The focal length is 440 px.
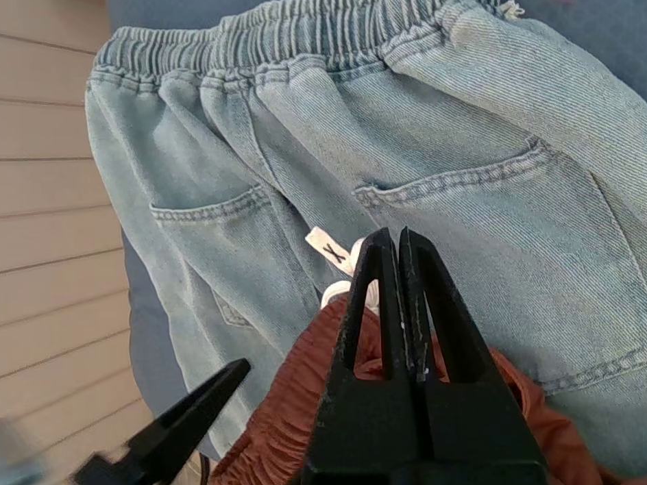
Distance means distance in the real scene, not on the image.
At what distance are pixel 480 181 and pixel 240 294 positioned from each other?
180mm

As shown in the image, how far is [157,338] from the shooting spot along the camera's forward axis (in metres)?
0.445

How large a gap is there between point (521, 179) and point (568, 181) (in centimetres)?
2.2

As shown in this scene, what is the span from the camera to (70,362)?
48.88 inches

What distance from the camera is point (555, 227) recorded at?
204 millimetres

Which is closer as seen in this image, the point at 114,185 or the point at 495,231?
the point at 495,231

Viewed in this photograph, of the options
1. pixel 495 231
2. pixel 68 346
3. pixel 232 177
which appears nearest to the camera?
pixel 495 231

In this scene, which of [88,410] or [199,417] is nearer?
[199,417]

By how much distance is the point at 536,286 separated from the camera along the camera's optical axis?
216mm

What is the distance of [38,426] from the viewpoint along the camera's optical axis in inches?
47.62

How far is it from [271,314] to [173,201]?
10.7 centimetres

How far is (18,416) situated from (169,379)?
98.2 cm

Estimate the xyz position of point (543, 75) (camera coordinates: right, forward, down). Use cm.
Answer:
(9.5, 18.3, -7.3)

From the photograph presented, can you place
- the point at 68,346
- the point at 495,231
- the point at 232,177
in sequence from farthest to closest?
the point at 68,346 > the point at 232,177 > the point at 495,231

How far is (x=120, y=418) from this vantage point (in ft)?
4.662

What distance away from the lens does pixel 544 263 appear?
0.207m

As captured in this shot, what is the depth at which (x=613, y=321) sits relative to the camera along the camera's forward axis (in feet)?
0.659

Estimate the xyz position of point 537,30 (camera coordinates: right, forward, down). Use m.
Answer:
(0.099, 0.196, -0.098)

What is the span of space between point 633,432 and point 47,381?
134.2cm

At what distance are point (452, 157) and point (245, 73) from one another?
0.136 metres

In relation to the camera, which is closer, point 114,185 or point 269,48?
point 269,48

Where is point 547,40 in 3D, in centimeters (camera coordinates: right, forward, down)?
(9.8, 18.6, -8.9)

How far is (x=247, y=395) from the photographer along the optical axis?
15.04 inches
